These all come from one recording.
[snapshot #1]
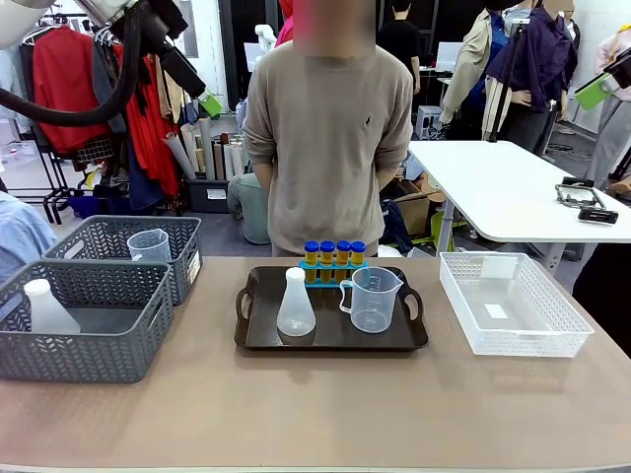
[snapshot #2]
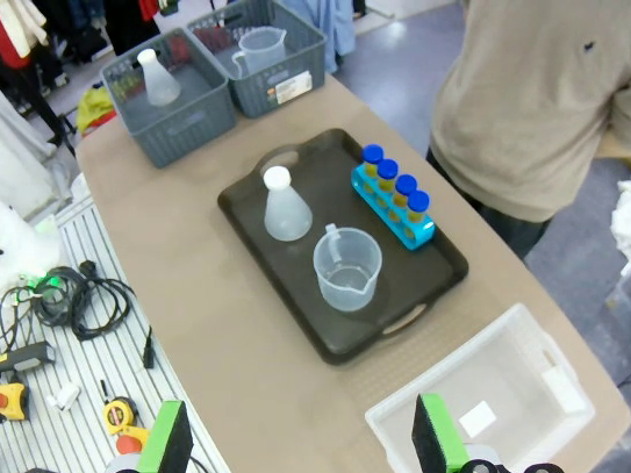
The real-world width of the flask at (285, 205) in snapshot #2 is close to 2.5 inches.
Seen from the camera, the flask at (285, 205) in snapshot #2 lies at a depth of 25.8 inches.
